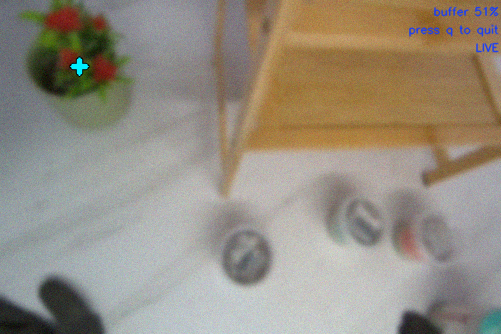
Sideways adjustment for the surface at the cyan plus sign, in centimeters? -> 18.6 cm left
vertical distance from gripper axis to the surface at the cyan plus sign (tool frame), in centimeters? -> 2.6 cm up
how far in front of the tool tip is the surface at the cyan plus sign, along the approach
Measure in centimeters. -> about 26.4 cm
